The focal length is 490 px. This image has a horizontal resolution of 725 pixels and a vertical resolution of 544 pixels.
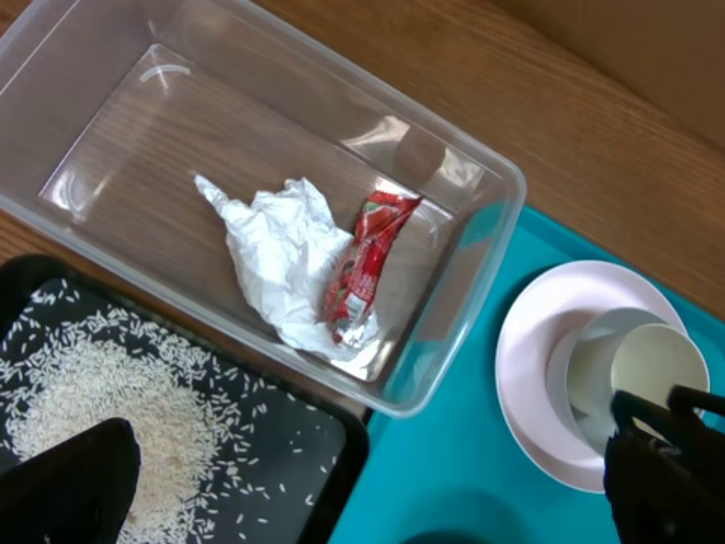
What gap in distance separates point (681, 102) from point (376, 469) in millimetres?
440

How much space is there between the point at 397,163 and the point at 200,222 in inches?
6.33

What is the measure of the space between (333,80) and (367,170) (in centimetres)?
9.4

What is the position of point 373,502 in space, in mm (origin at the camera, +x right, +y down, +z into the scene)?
(9, 174, 369)

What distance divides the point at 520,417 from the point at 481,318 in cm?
8.6

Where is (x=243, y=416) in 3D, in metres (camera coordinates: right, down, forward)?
(-0.087, 0.106, 0.363)

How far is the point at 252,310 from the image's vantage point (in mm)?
377

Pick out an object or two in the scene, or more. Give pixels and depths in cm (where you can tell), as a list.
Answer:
- clear tub [27, 91]
- black tray [299, 455]: 36.5 cm
- white tissue [275, 250]: 34.1 cm

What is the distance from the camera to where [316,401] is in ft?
1.221

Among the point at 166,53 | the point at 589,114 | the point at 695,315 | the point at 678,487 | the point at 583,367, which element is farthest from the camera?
the point at 589,114

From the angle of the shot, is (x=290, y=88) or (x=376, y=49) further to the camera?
(x=376, y=49)

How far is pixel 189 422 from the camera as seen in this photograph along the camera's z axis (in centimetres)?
35.6

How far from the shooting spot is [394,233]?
0.384 metres

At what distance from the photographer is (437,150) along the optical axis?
0.345 m

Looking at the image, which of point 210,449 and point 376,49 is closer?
point 210,449

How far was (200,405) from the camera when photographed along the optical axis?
14.12 inches

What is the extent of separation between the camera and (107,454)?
0.282 ft

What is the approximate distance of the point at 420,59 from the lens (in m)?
0.445
